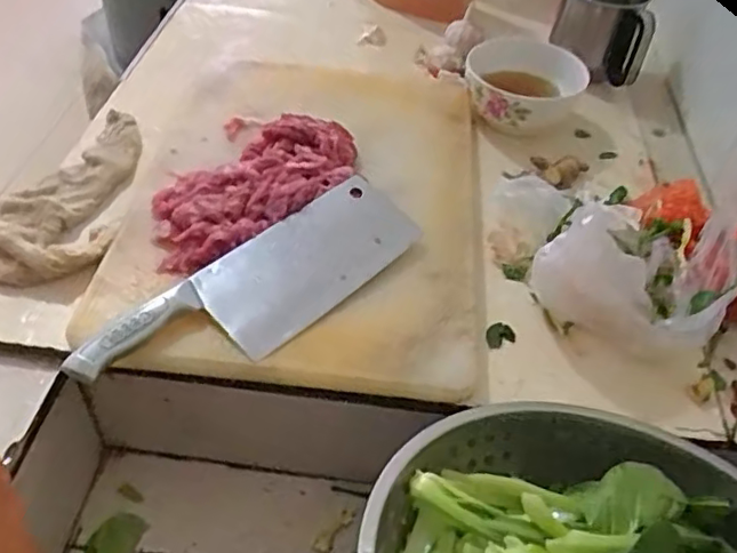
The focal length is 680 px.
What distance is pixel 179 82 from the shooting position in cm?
77.8

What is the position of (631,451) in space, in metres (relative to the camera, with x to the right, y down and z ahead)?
(0.193, 0.129, 0.497)

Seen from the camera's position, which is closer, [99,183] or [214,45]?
[99,183]

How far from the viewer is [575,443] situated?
0.503 m

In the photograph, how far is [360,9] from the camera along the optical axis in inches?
42.16

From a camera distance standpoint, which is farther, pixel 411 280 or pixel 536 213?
pixel 536 213

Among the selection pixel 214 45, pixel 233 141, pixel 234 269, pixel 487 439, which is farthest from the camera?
pixel 214 45

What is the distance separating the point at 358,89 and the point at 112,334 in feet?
1.385

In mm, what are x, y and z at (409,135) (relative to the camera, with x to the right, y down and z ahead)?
(43, -146, 705)

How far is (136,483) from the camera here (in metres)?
0.591

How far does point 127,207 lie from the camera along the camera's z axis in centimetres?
61.0

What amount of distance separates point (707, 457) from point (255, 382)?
33.3cm

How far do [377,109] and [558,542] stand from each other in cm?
48.9

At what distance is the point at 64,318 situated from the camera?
554 millimetres

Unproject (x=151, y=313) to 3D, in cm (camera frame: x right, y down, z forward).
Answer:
(-15.9, 2.7, 49.9)

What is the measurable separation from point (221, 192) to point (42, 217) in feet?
0.527

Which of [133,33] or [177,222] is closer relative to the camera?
[177,222]

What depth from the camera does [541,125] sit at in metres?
0.779

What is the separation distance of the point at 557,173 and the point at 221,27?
0.508 metres

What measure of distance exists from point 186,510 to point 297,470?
0.323 feet

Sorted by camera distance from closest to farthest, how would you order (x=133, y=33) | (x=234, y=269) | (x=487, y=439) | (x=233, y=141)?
(x=487, y=439), (x=234, y=269), (x=233, y=141), (x=133, y=33)

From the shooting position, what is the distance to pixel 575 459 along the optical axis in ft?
1.660

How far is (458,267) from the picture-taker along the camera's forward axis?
0.566 metres
